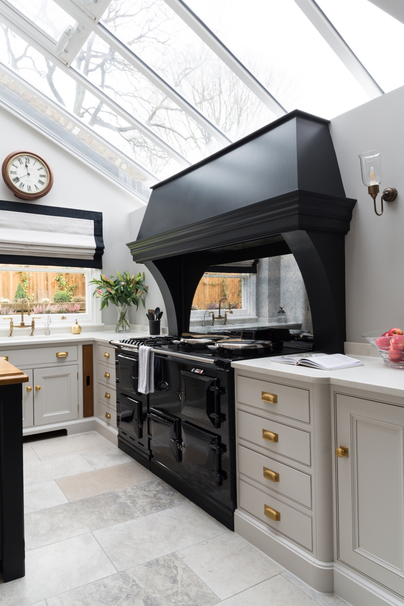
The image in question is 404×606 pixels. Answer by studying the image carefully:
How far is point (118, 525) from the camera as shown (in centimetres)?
229

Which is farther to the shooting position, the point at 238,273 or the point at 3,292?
the point at 3,292

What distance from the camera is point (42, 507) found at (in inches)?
99.2

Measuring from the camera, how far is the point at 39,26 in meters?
3.16

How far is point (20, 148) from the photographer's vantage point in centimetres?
420

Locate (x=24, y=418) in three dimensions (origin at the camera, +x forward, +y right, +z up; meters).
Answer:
(3.72, -1.60, -1.05)

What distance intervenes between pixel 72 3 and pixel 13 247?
2.23m

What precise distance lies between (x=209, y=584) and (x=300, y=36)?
2.80m

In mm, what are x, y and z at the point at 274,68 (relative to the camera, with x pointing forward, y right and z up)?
(2564, 454, 1461)

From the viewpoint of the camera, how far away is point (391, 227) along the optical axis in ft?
6.84

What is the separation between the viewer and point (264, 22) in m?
2.34

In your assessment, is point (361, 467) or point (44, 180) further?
point (44, 180)

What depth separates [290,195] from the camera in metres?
1.99

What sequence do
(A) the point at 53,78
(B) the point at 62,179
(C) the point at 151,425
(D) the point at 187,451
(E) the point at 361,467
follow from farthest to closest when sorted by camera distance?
(B) the point at 62,179, (A) the point at 53,78, (C) the point at 151,425, (D) the point at 187,451, (E) the point at 361,467

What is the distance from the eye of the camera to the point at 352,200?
2217mm

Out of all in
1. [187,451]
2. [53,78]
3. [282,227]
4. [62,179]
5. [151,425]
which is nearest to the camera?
[282,227]

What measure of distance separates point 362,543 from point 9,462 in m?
1.53

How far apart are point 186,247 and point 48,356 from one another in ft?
6.15

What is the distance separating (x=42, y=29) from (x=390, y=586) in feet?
13.3

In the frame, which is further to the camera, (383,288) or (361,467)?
(383,288)

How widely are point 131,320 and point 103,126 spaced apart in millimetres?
2097

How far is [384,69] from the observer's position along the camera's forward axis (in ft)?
7.15

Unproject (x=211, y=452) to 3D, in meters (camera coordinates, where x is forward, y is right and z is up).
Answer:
(2.27, 0.05, -0.83)
